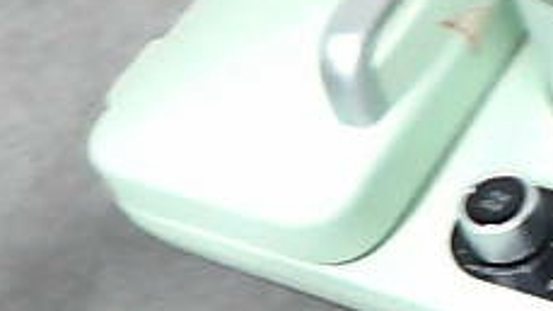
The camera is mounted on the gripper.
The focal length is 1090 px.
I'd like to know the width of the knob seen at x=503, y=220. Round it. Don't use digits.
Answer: three centimetres
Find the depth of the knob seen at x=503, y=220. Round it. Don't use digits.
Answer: forty-two centimetres
